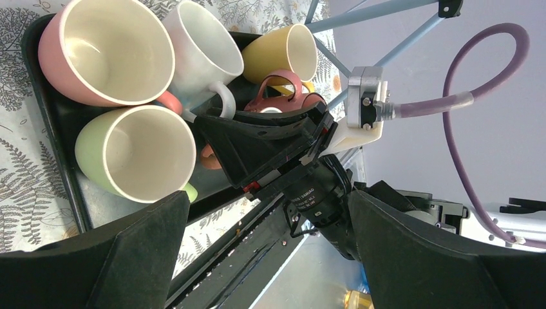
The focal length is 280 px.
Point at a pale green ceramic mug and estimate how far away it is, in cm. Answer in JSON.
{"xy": [135, 143], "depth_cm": 29.3}
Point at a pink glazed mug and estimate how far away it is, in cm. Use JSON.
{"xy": [107, 51], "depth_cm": 27.5}
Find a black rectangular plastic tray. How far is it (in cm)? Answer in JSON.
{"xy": [99, 207], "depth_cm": 29.0}
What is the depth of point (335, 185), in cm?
25.1
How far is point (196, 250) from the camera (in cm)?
39.5
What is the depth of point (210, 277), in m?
0.42
